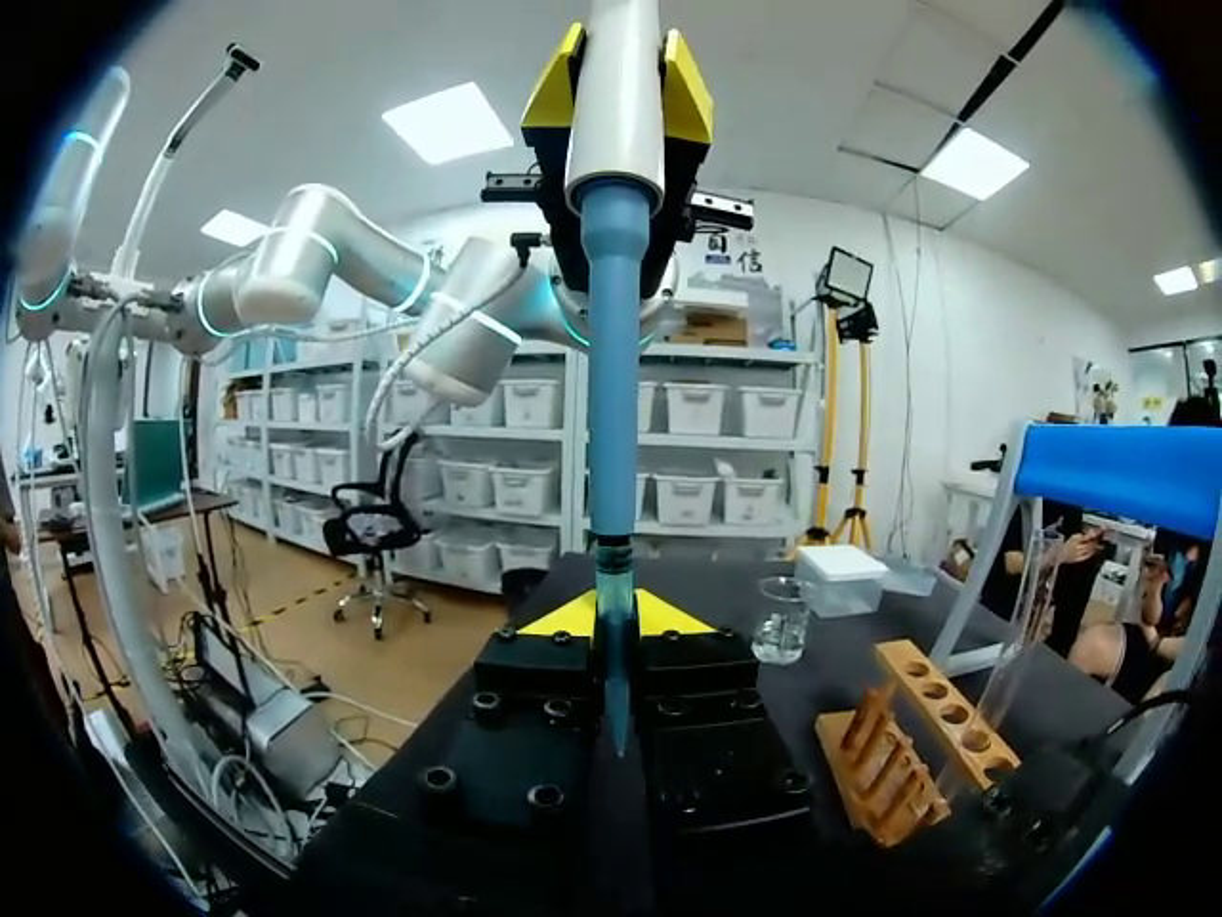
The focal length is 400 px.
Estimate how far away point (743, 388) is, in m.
1.773
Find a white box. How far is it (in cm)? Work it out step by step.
Pixel: (694, 402)
Edges: (669, 408), (722, 408)
Size in pixels = 722 - 669 = 53 px
Real size ≈ 24.8 cm
Distance = focal length · real size / size in pixels = 400 · 24.8 / 53 = 187.2 cm
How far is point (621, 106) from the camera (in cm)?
7.9
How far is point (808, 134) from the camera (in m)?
1.539
